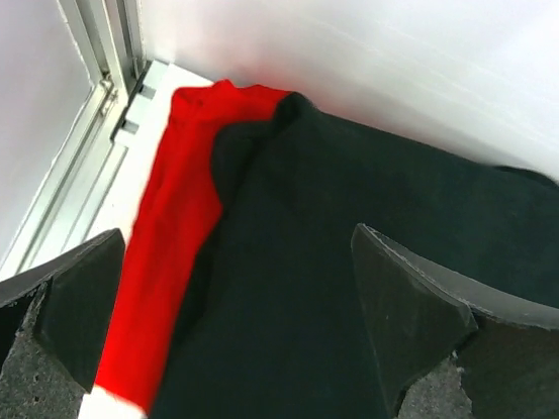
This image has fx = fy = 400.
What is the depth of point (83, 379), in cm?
11.1
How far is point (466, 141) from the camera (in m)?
0.243
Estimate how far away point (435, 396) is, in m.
0.087
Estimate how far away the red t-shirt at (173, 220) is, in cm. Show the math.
Real size ≈ 19.4 cm
Edge pixels: (100, 387), (233, 86)
Size in the image = sqrt((233 - 100)^2 + (387 - 86)^2) = 329 px
Distance from the camera = focal length * real size / size in the image = 400 * 19.4 / 329 = 23.6 cm
